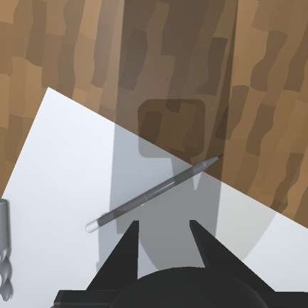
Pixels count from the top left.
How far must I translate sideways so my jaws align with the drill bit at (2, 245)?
Left 14.6 centimeters
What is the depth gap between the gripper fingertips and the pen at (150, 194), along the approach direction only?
2.5 centimeters
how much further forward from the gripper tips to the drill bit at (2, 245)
2.2 centimeters
